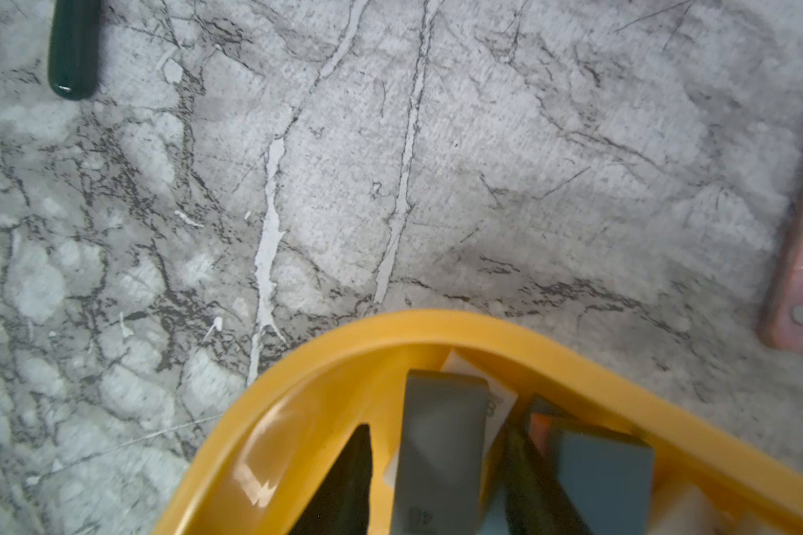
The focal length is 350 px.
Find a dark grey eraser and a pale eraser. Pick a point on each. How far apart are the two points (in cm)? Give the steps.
Dark grey eraser: pixel (446, 401), depth: about 10.1 cm
Pale eraser: pixel (504, 405), depth: about 11.1 cm
Gap in the image plane: about 1.9 cm
Depth gap = 11.1 - 10.1 = 1.0 cm
Straight-line distance = sqrt(gap in the image plane^2 + depth gap^2) = sqrt(1.9^2 + 1.0^2) = 2.1 cm
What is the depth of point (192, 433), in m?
0.13
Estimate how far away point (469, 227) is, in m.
0.14
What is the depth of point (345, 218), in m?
0.14
